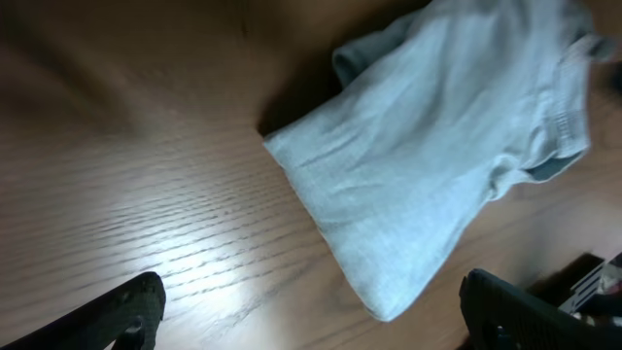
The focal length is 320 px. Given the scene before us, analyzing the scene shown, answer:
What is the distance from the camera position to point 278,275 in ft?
0.67

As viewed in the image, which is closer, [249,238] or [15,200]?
[15,200]

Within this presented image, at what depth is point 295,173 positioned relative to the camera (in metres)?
0.16

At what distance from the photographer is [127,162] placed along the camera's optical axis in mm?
144

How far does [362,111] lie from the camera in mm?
156

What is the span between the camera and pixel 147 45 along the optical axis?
13.5 cm

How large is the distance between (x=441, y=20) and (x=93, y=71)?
6.57 inches

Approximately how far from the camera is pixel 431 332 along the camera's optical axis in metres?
0.32

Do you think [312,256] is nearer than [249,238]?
No

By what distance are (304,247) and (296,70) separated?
111mm

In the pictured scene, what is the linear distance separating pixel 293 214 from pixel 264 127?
5.7cm

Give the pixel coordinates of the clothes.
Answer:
[438, 146]

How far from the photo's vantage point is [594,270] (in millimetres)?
462

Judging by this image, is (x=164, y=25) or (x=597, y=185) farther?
(x=597, y=185)

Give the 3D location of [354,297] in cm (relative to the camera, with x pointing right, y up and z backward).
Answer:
(3.2, -9.5, -24.7)

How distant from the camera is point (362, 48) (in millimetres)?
172

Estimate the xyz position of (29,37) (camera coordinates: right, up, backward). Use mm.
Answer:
(-106, 51, -117)

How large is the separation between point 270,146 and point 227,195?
3.9cm
